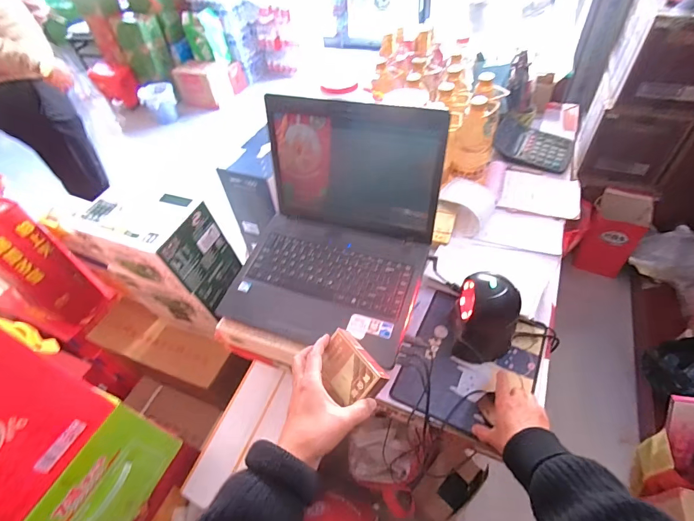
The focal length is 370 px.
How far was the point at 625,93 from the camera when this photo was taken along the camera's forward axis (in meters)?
1.439

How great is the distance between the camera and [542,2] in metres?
1.672

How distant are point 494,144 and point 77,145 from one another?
1.860m

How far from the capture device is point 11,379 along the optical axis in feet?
1.492

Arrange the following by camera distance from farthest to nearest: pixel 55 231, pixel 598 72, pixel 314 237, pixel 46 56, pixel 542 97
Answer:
pixel 598 72, pixel 46 56, pixel 542 97, pixel 55 231, pixel 314 237

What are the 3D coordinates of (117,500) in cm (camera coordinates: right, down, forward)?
(-41.3, 43.1, 66.9)

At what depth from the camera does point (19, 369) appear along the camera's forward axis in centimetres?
46.2

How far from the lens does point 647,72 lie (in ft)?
4.478

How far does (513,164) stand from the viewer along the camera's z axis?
3.215ft

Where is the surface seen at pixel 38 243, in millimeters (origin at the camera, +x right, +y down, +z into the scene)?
(-858, -48, 1034)

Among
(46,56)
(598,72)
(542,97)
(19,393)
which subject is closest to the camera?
(19,393)

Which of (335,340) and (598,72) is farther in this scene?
(598,72)

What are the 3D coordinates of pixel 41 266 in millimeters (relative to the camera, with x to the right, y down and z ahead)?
(-879, 18, 1070)

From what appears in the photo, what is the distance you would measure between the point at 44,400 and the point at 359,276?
490 mm

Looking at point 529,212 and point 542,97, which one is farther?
point 542,97

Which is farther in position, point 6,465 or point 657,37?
point 657,37

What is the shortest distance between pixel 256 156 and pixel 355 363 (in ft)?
2.322

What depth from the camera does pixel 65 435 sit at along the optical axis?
0.537 metres

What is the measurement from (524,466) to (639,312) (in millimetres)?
1429

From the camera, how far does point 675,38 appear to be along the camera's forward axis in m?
1.263

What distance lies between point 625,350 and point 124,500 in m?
1.841

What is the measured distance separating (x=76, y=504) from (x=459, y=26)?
2.382 m

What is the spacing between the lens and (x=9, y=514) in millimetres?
490
